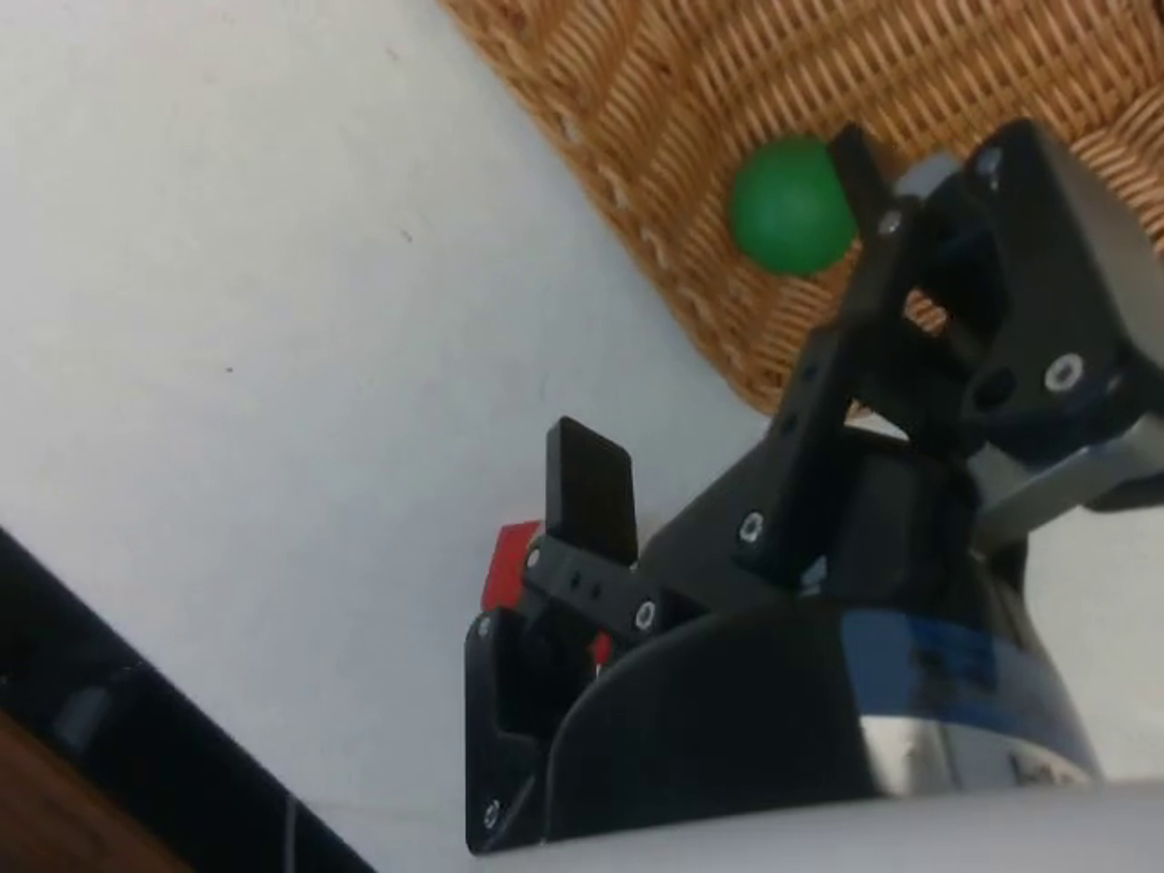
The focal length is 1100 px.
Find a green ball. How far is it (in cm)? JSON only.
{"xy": [790, 217], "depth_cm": 35.5}
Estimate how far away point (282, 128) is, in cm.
41.0
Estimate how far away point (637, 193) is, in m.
0.342
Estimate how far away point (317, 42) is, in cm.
38.7
